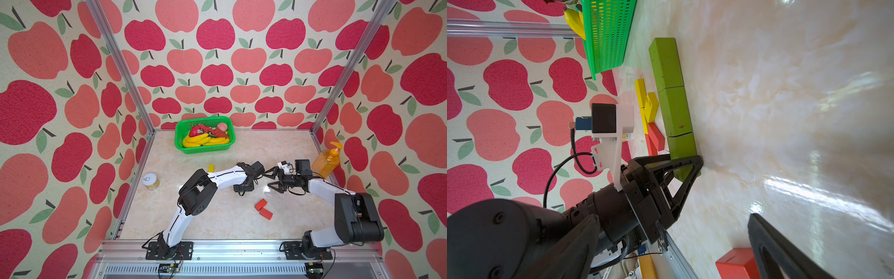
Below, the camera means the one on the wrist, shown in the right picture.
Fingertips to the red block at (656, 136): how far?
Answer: About 0.235m.
